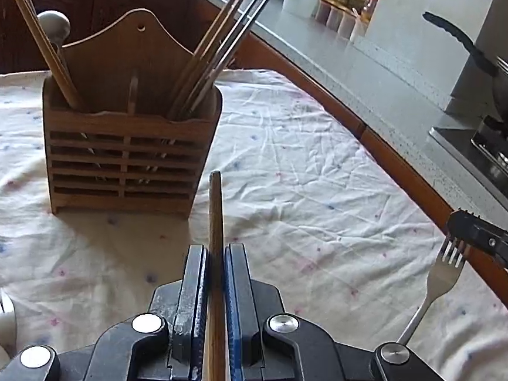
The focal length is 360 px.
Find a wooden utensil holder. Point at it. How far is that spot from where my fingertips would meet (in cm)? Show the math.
Where the fingertips would meet: at (210, 256), depth: about 13.1 cm
Wooden utensil holder: at (107, 162), depth: about 30.9 cm
Forward = object depth - fingertip depth = 30.9 - 13.1 = 17.8 cm
Right of the fingertips: about -9.1 cm
Down from the fingertips: about -3.5 cm
Straight-line distance = sqrt(forward^2 + right^2 + down^2) = sqrt(17.8^2 + (-9.1)^2 + (-3.5)^2) = 20.3 cm
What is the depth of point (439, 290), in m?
0.208
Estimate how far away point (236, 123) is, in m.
0.557
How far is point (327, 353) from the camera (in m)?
0.062
